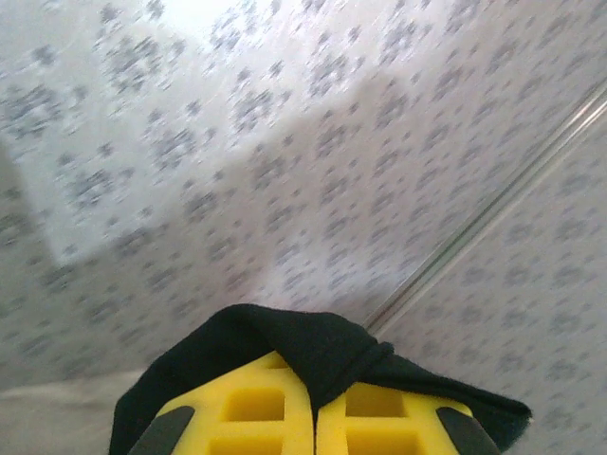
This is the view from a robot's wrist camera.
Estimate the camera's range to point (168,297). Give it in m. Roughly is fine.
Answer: 0.52 m
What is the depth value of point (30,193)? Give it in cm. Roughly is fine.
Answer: 33 cm
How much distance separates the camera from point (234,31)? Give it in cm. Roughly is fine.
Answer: 31 cm
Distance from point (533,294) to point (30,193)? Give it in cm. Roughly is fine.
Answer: 80 cm
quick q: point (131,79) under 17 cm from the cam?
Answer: no
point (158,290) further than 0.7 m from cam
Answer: no
